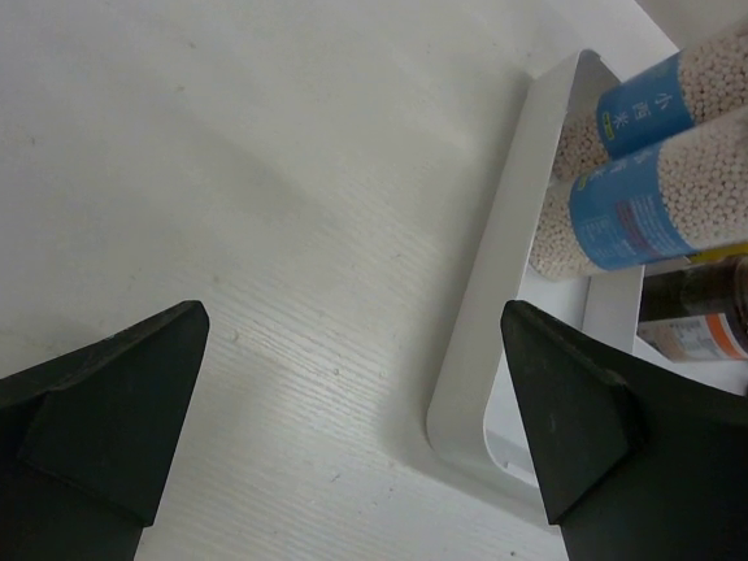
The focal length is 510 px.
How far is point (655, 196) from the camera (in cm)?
23.6
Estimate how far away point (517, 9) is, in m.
0.371
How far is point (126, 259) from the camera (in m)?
0.198
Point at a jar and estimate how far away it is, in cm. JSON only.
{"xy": [708, 187], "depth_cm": 21.7}
